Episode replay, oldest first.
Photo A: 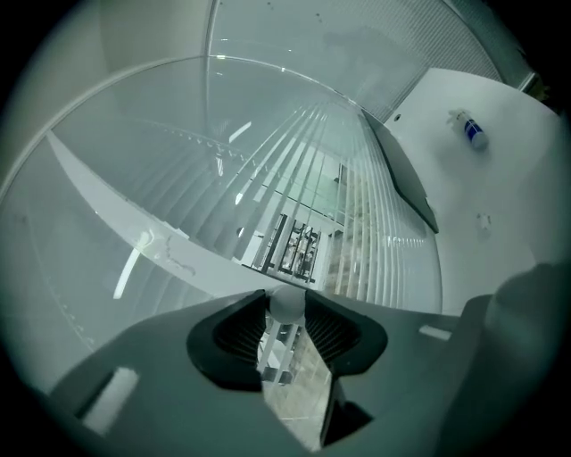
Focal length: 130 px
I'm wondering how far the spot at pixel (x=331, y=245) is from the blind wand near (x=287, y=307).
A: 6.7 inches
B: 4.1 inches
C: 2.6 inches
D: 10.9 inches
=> B: 4.1 inches
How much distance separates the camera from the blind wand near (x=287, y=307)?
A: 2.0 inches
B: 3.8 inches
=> B: 3.8 inches
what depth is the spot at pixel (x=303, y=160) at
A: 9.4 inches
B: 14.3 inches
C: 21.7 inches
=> A: 9.4 inches
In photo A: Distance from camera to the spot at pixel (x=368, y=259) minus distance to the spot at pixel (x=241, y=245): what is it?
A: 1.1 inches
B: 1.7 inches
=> B: 1.7 inches
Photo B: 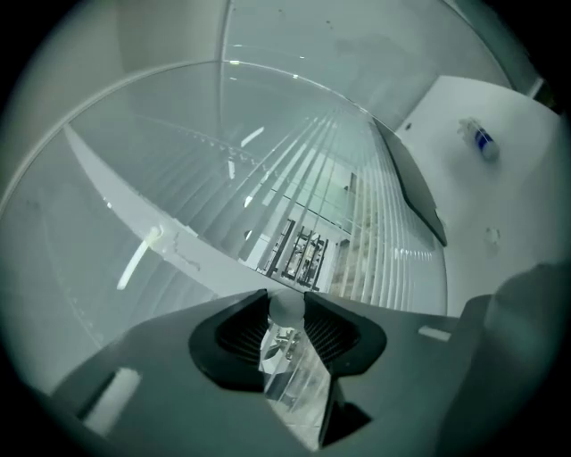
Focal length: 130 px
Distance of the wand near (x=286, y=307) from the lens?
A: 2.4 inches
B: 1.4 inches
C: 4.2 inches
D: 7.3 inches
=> C: 4.2 inches
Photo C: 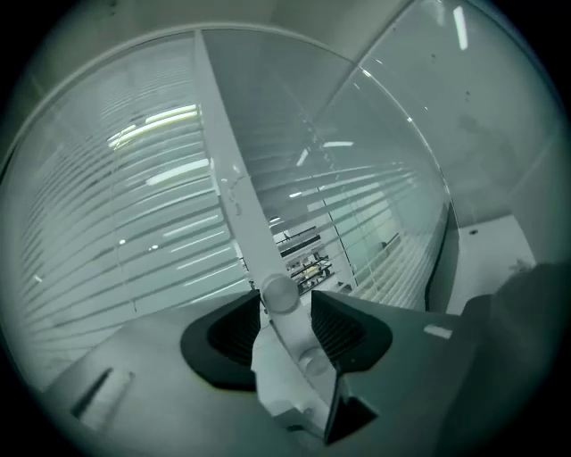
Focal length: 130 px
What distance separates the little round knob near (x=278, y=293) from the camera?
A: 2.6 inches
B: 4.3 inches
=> B: 4.3 inches
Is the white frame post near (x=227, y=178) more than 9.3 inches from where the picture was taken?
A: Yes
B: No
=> B: No
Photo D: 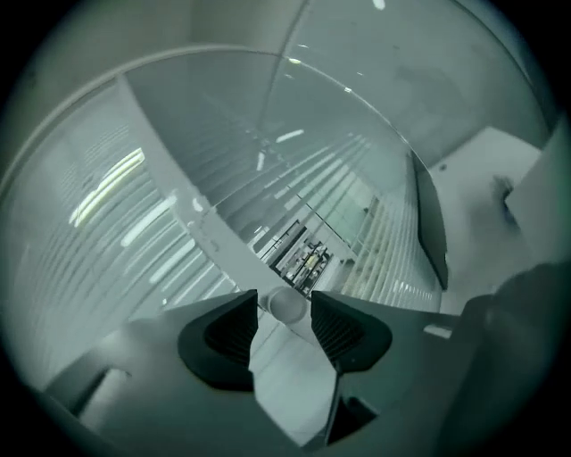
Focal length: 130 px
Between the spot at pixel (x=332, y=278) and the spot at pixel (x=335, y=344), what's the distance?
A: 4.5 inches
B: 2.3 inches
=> A: 4.5 inches
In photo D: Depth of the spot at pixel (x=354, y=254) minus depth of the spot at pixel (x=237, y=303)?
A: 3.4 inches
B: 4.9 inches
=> B: 4.9 inches
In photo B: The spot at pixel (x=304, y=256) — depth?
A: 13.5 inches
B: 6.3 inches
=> B: 6.3 inches
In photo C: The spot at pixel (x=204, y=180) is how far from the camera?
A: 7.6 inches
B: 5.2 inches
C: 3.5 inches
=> B: 5.2 inches
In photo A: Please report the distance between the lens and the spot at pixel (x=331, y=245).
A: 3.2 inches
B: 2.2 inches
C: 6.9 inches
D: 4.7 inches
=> C: 6.9 inches
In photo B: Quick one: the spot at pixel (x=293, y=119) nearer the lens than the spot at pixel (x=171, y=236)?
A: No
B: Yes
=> A: No
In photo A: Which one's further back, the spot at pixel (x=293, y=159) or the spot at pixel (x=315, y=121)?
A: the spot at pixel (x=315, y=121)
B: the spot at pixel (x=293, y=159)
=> A: the spot at pixel (x=315, y=121)
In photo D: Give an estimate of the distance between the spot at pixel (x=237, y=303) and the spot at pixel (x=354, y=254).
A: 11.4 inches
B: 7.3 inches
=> B: 7.3 inches
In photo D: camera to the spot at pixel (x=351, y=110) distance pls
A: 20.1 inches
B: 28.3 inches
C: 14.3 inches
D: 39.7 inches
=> A: 20.1 inches
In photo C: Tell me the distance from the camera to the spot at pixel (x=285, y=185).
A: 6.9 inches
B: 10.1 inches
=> A: 6.9 inches
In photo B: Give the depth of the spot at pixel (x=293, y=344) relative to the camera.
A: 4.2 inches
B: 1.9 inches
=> A: 4.2 inches
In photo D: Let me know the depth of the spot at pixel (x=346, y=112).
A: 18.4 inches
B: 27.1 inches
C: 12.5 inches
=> A: 18.4 inches
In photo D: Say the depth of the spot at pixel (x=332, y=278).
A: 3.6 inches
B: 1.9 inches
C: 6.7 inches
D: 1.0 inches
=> C: 6.7 inches
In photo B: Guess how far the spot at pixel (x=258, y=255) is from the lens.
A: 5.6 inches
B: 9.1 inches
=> A: 5.6 inches
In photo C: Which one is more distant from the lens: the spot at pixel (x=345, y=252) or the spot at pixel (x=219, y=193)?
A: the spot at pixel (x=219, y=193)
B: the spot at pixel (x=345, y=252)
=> B: the spot at pixel (x=345, y=252)
